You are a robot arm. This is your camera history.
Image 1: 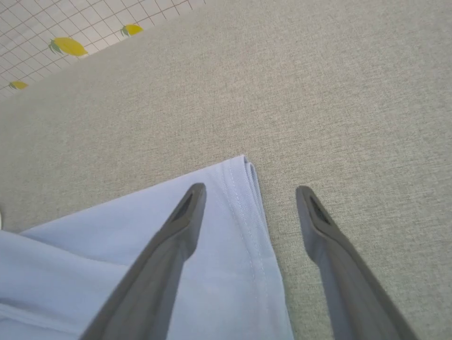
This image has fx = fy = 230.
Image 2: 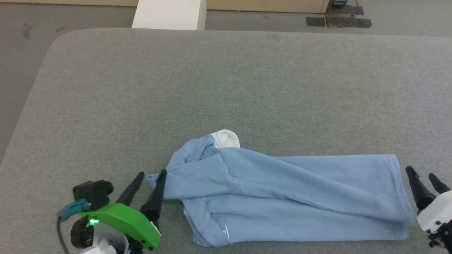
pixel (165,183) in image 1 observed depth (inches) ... 7.4
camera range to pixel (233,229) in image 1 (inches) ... 6.3
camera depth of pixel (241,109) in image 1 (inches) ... 7.8
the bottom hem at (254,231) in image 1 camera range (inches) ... 6.0
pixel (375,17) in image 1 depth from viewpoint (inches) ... 7.7
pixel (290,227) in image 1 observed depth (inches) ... 5.8
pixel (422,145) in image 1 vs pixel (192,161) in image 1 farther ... pixel (192,161) in image 1
